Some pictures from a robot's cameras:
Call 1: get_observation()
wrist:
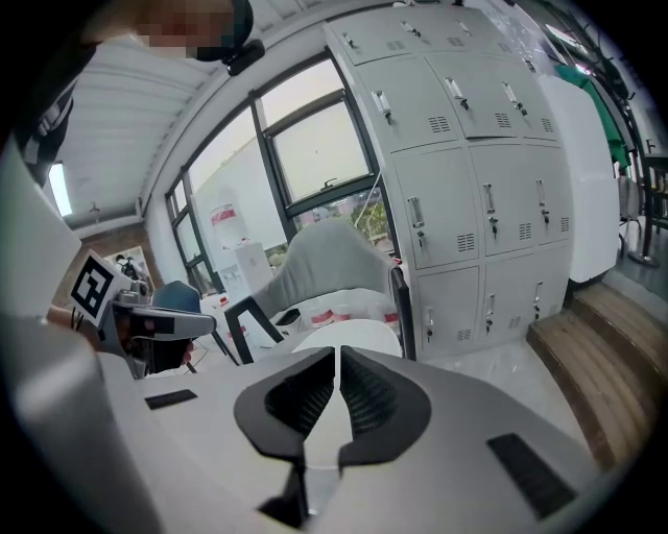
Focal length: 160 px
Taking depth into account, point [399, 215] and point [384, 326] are 41 cm apart.
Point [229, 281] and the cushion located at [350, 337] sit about 108 cm from each other.
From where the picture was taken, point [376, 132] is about 48 cm away.
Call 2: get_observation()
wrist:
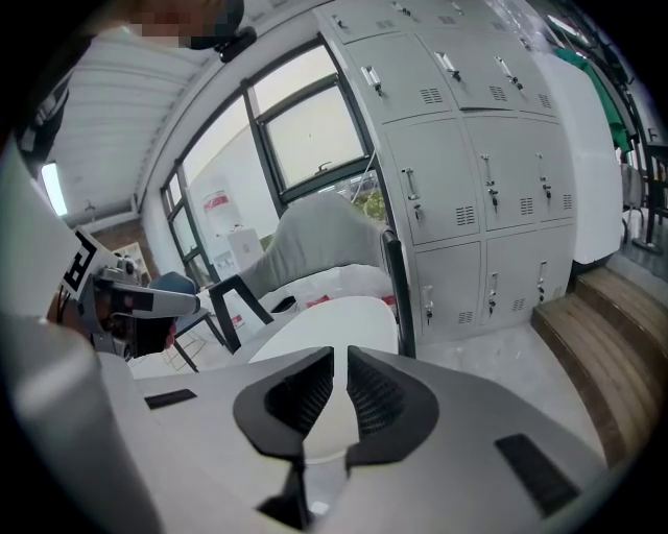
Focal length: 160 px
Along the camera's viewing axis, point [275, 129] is 119 cm out.
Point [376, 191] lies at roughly 124 cm from the camera.
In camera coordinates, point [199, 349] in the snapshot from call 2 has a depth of 124 cm.
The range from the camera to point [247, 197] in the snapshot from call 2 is 154 cm.
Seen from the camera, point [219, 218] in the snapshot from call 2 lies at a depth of 99 cm.
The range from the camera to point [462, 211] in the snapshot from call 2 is 46 cm.
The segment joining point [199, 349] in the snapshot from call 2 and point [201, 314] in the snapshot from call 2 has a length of 74 cm.
